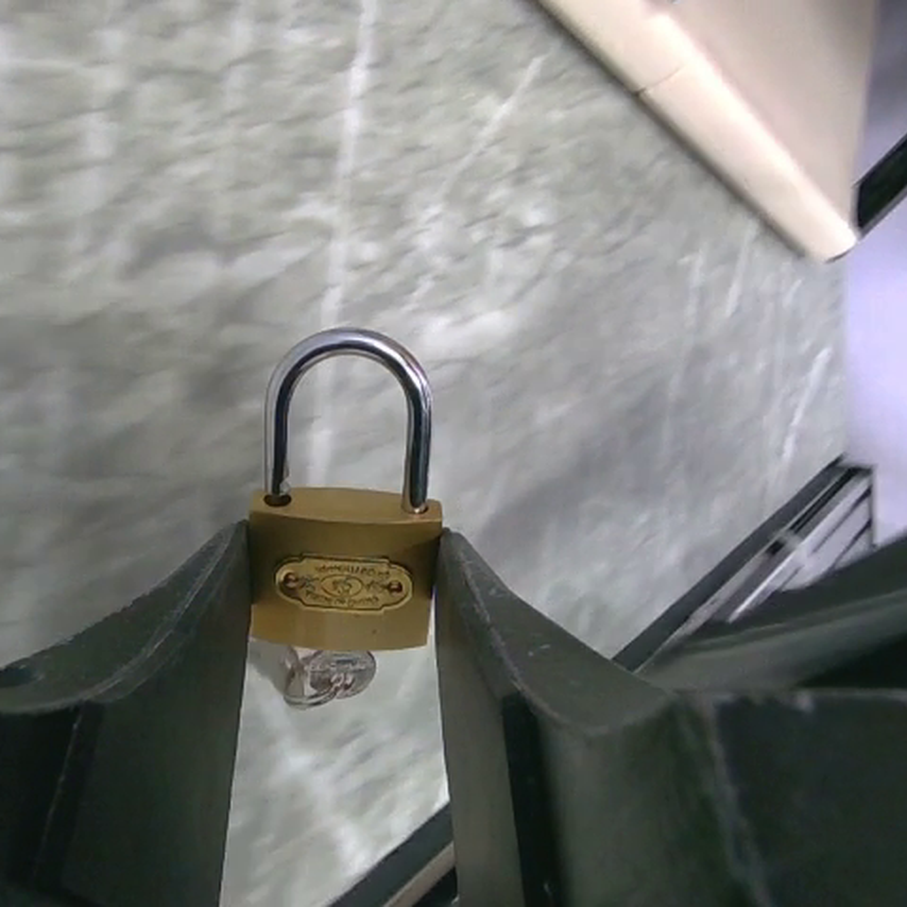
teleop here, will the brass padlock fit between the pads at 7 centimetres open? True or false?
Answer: True.
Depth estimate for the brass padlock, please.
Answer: Approx. 14.0 centimetres.
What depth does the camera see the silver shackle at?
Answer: Approx. 12.9 centimetres.
